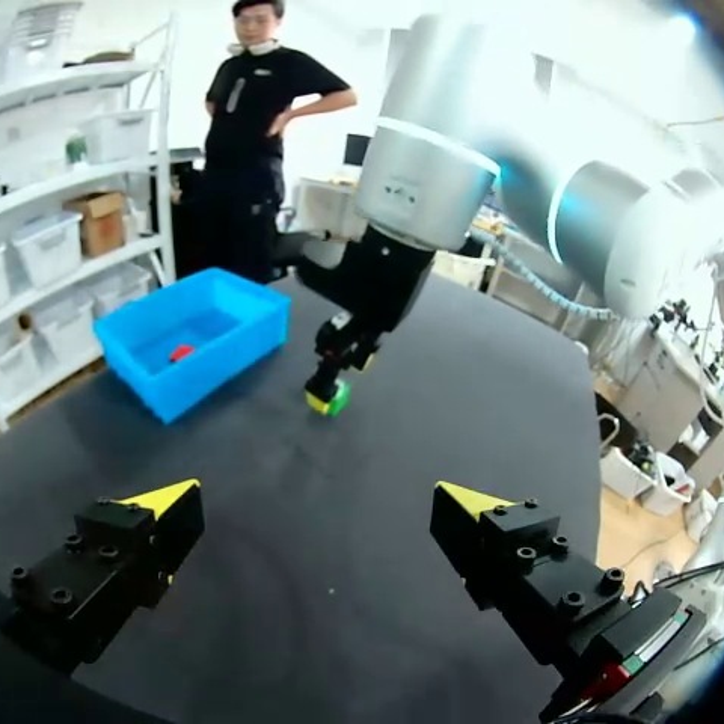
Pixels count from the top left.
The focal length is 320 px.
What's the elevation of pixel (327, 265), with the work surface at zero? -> 176 millimetres
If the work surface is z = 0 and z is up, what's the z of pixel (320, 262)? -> 177 millimetres
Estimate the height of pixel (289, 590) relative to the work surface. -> 0 millimetres
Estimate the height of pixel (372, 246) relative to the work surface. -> 206 millimetres
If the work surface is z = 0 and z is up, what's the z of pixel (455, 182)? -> 272 millimetres
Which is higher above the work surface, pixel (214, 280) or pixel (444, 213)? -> Pixel (444, 213)
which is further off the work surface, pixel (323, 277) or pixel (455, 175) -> Pixel (455, 175)
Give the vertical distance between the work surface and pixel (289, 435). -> 0 millimetres
